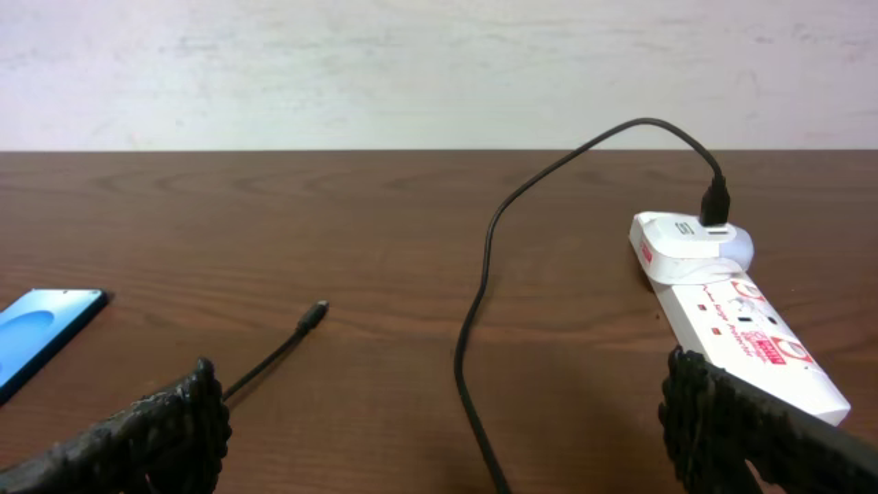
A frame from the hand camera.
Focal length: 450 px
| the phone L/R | Left. |
